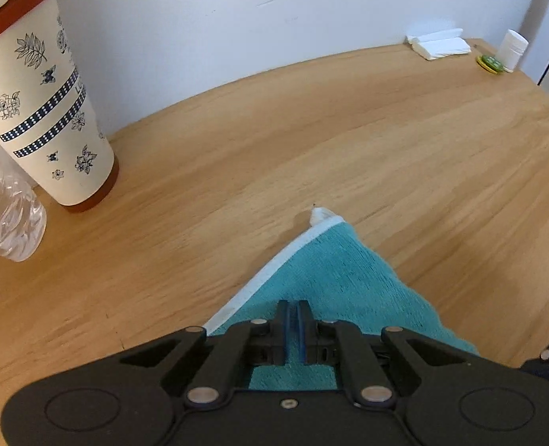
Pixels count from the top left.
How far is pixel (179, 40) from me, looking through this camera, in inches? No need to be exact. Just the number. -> 8
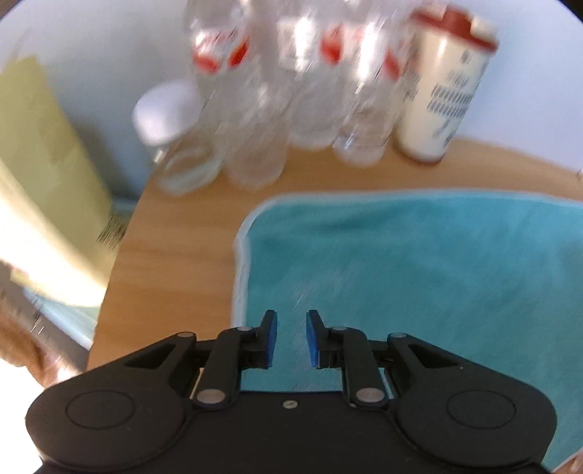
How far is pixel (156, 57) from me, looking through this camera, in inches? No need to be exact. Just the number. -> 10
